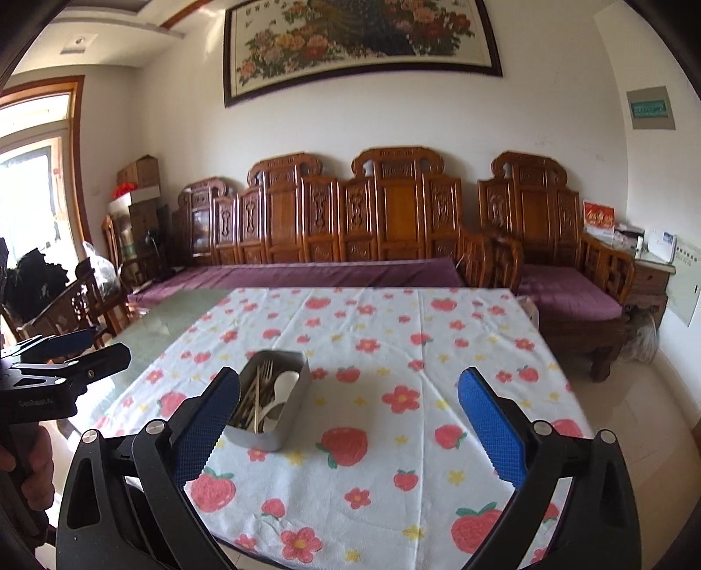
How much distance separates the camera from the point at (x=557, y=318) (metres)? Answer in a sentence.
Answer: The distance between the camera and the point at (x=557, y=318) comes out to 0.81 m.
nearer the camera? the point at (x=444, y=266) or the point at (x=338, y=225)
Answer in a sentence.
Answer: Comparing the point at (x=444, y=266) with the point at (x=338, y=225), the nearer to the camera is the point at (x=444, y=266).
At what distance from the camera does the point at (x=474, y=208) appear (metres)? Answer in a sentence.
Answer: The estimated depth of the point at (x=474, y=208) from the camera is 1.39 m.
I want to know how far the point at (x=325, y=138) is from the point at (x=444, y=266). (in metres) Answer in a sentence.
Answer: The distance from the point at (x=325, y=138) to the point at (x=444, y=266) is 1.01 m.
